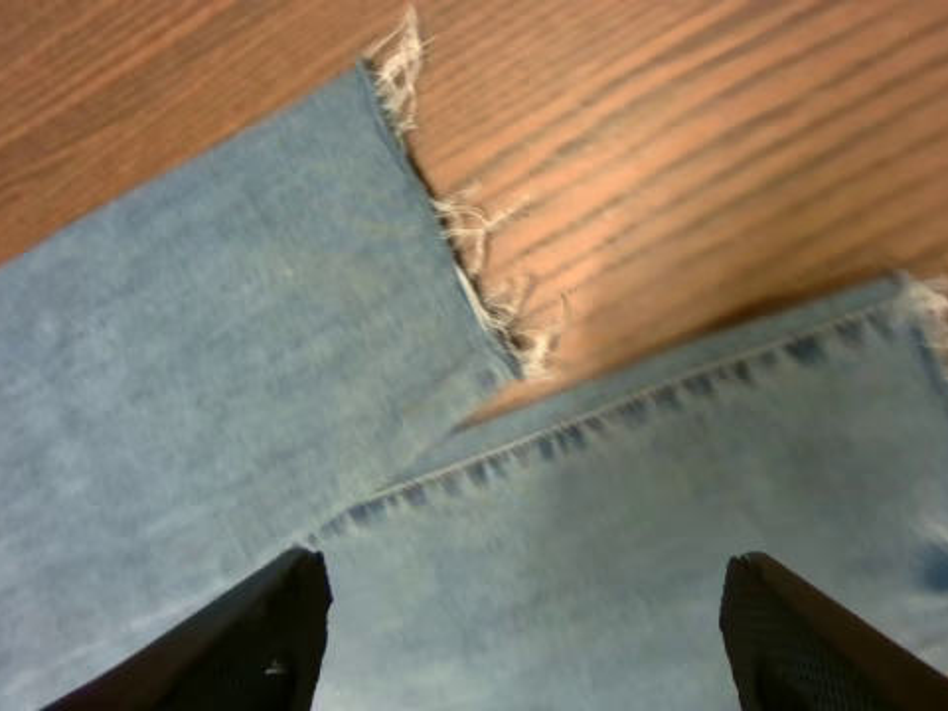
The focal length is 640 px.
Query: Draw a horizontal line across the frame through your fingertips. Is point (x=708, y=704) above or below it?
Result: below
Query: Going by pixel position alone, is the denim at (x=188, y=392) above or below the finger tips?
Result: above
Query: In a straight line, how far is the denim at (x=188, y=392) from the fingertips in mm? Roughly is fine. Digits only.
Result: 213
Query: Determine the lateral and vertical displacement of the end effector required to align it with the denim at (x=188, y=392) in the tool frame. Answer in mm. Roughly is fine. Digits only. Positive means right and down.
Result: [-137, 51]
